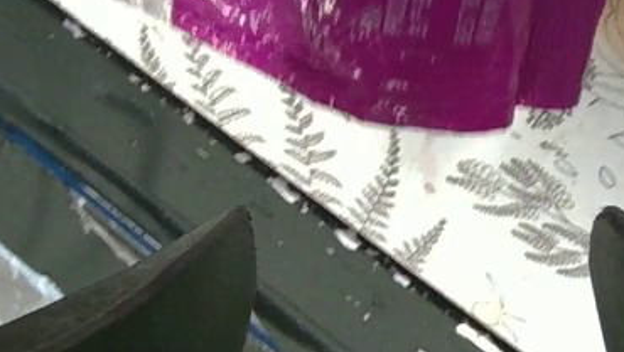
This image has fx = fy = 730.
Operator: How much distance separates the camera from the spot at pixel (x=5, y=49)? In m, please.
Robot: I'd say 0.274 m.
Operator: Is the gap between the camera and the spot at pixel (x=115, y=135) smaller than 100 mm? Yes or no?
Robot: No.
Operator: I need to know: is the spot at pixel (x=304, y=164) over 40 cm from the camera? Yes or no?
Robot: No.
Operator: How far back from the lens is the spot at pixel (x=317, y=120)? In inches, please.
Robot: 8.3 in or so.
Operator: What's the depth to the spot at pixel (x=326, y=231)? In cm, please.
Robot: Depth: 22.5 cm.
